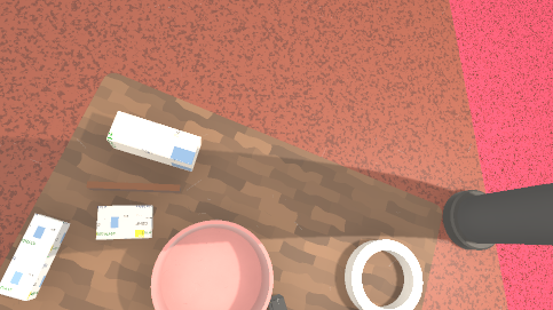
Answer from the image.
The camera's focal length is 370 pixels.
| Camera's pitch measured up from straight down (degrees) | 18 |
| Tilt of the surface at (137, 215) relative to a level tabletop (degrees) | 0 |
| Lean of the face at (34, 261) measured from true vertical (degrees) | 90 |
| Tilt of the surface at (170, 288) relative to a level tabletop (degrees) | 0 |
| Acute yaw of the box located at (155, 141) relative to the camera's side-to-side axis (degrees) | 15 |
